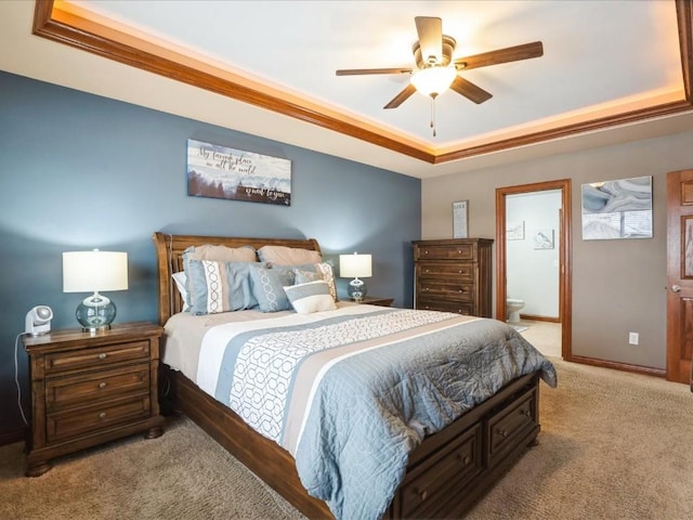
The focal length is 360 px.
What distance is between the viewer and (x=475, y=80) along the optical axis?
2818 mm

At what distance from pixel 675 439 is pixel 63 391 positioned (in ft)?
12.3

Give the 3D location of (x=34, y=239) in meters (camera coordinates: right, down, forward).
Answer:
(-2.07, -0.13, 2.39)

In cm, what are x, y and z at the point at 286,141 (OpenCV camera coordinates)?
(-62, -122, 371)

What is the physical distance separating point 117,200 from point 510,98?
332 cm

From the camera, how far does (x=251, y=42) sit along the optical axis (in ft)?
7.59

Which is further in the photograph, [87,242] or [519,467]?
[87,242]

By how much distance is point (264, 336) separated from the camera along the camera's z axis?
1919mm

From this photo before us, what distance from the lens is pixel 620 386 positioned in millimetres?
3268

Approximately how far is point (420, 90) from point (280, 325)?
171cm

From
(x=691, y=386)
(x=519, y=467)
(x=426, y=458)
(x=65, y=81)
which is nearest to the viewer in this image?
(x=426, y=458)

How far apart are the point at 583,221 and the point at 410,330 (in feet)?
10.0

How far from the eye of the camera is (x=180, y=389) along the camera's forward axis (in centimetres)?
259

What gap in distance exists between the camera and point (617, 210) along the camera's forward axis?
3768 millimetres

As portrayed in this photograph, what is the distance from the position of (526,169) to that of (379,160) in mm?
1811

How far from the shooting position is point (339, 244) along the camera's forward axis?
4.30m

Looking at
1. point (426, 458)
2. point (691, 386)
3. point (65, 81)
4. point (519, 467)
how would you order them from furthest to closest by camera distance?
1. point (691, 386)
2. point (65, 81)
3. point (519, 467)
4. point (426, 458)

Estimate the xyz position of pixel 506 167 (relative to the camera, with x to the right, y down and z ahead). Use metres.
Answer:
(2.04, -1.18, 4.62)

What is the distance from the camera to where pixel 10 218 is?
2.31 meters

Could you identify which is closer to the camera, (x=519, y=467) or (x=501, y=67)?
(x=519, y=467)

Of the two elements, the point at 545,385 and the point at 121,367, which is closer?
the point at 121,367

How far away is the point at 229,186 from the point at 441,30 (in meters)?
2.19

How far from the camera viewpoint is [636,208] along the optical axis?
144 inches
